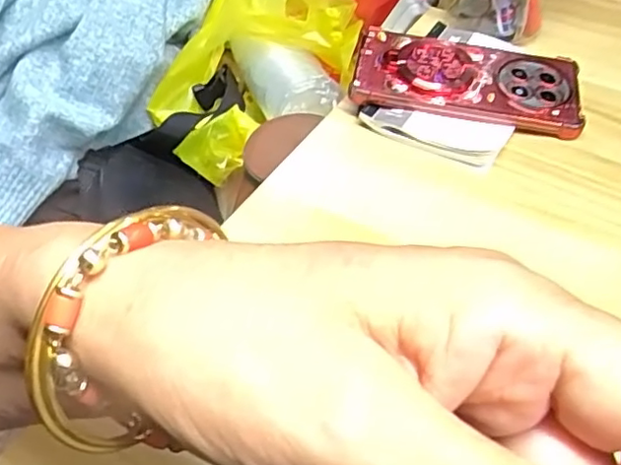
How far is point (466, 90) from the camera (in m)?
0.451
